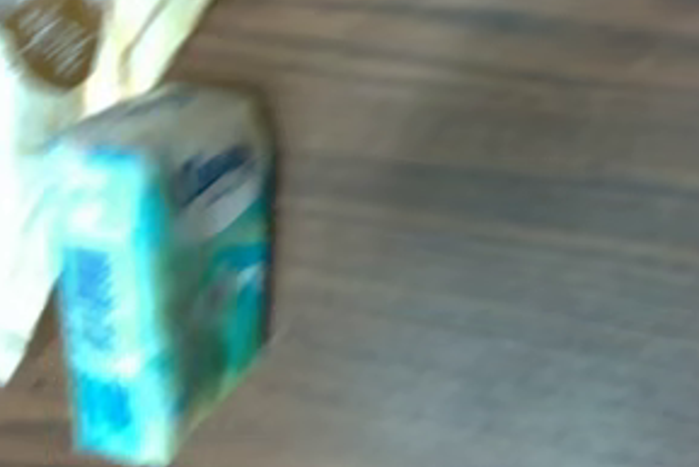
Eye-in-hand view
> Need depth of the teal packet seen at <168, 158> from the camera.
Approx. 0.147m.
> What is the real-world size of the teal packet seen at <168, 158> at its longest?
Approx. 0.083m.
